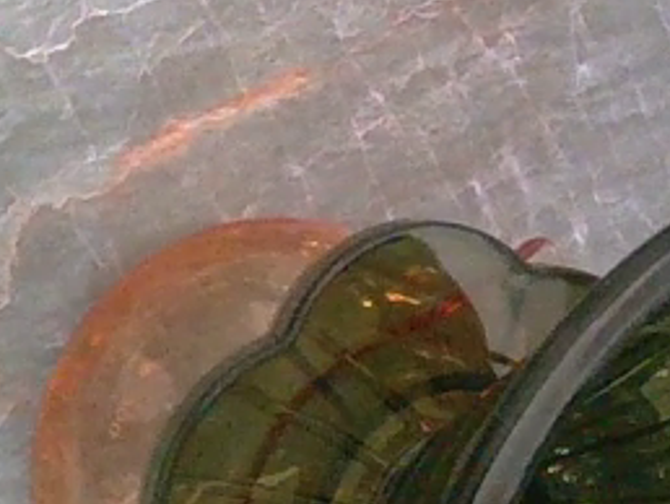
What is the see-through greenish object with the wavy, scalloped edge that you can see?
It looks like a glass dish or bowl.
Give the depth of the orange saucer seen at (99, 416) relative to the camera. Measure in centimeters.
Approximately 22.5 cm
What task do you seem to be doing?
Perhaps handling glass dishes, but it's unclear
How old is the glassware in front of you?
Can't tell from a photo
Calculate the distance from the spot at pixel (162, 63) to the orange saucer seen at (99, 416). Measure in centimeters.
Approximately 7.9 cm
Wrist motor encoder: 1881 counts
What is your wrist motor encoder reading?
My wrist motor encoder reads 1881 counts.
